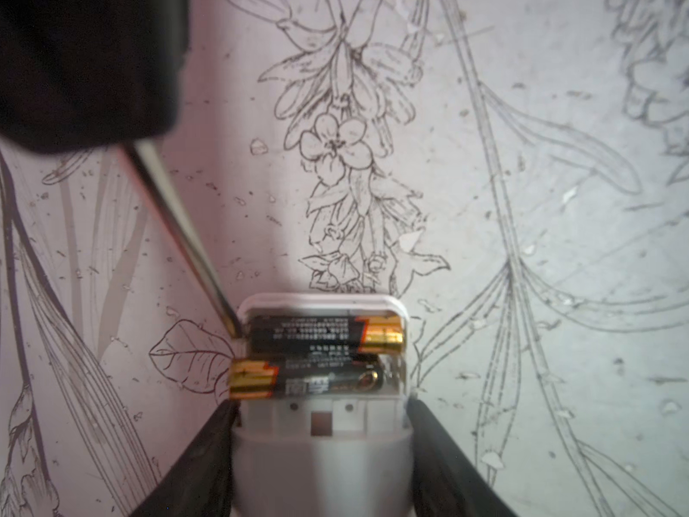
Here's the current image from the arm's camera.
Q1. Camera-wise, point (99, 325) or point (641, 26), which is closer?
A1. Point (641, 26) is nearer.

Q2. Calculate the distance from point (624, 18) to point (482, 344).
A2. Just about 8.4 cm.

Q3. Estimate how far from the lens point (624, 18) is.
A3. Maybe 7.5 cm.

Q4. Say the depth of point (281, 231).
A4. 9.8 cm or so.

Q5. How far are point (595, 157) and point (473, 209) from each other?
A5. approx 3.1 cm

